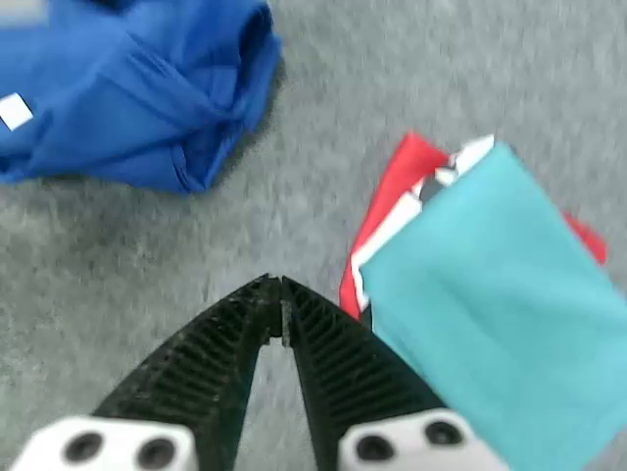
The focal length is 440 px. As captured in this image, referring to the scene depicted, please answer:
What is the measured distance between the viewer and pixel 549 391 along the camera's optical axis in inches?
9.82

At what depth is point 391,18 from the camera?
1.012 feet

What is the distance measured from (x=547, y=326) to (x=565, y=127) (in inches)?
6.74

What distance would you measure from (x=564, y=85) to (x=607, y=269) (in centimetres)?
15.0

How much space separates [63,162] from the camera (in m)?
0.25

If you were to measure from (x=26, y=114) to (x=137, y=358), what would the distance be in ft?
0.51

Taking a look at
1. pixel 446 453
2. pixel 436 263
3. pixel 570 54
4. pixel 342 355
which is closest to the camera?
pixel 446 453

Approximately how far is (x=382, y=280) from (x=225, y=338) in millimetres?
140

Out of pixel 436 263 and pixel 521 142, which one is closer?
pixel 436 263

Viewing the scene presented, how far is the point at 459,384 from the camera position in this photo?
0.23 m

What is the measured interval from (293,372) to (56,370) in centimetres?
14.8

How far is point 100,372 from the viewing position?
280 millimetres

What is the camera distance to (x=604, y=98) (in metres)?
0.35

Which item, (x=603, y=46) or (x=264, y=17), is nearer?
(x=264, y=17)

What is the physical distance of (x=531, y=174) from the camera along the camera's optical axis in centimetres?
33.8

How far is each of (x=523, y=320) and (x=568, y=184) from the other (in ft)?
0.50

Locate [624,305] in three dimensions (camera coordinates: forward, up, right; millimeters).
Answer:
(269, -46, 191)

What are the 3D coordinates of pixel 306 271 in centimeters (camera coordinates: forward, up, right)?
(30.3, -2.9, -0.1)

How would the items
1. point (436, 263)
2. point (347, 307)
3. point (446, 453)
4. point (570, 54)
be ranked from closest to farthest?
1. point (446, 453)
2. point (436, 263)
3. point (347, 307)
4. point (570, 54)

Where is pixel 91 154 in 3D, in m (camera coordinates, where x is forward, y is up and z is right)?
(0.244, 0.041, -0.118)

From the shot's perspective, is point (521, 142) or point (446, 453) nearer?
point (446, 453)

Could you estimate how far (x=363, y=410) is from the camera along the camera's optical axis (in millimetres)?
85

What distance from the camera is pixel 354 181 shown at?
30.7 cm
